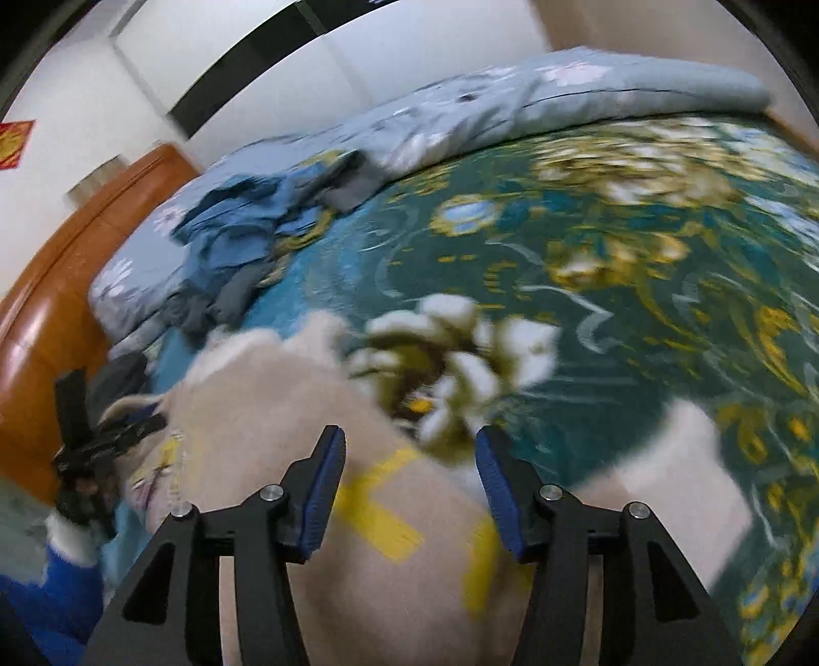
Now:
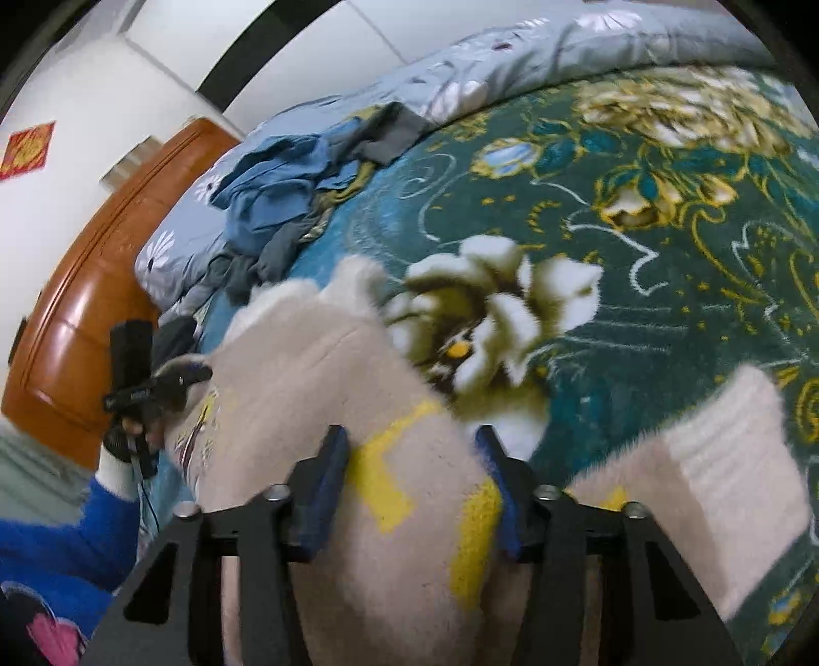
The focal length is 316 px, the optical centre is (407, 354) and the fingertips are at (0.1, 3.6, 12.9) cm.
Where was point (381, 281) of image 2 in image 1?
[343, 336]
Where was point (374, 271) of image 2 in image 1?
[337, 326]
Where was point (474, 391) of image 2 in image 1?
[438, 443]
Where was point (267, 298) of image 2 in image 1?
[230, 349]
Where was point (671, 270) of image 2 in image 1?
[622, 326]
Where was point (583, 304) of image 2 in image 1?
[538, 361]
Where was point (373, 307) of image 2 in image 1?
[337, 361]
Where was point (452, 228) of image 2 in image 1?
[412, 284]
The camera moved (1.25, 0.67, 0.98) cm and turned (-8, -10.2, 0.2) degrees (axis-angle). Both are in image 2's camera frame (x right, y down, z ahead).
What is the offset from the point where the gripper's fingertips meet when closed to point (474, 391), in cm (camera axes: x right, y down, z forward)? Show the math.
Same point in image 1: (438, 443)
Lens distortion: small
Corrected for the turn = (438, 443) rotated by (8, 10.2, -0.2) degrees = (495, 399)
Disparity in x = 495 - 474 = 21 px
Pixels from centre = 495 - 407 = 88 px
Depth = (focal length · move right - pixels from centre · move ahead) / disparity = (316 · 1.25 - 88 · 0.98) / 21 = (395 - 86.24) / 21 = 308.76 / 21 = 14.7 cm
Right of the camera = (x - centre x) · depth / focal length = (474 - 407) · 14.7 / 316 = 3.1 cm
Down from the camera = (y - centre y) · depth / focal length = (391 - 354) · 14.7 / 316 = 1.7 cm
From the fingertips = (right, down, depth) - fingertips = (3.1, 1.7, 14.7) - (0.1, 3.6, 12.9) = (3.0, -1.9, 1.8) cm
Between the fingers? no
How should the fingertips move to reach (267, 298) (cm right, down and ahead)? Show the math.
Same point in image 1: (230, 349)
Lens distortion: too large to triangulate
Estimated depth ≈ 22.4 cm
Right of the camera ≈ -10.8 cm
Down from the camera ≈ -4.3 cm
From the fingertips = (right, down, depth) - fingertips = (-10.8, -4.3, 22.4) - (0.1, 3.6, 12.9) = (-10.9, -7.9, 9.5) cm
Between the fingers? no
